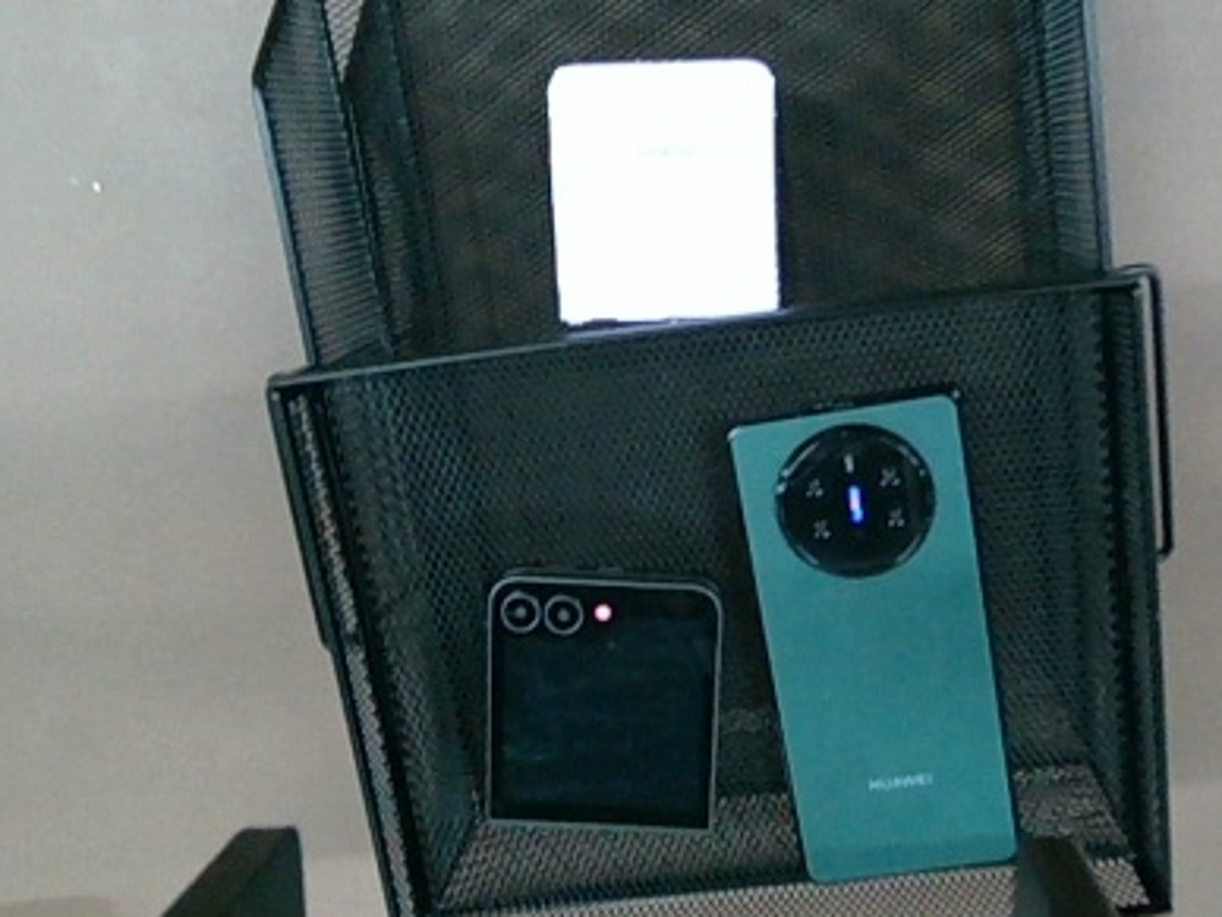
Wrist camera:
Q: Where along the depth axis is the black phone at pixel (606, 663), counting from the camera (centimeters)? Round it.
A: 39cm
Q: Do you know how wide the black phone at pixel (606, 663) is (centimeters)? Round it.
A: 7cm
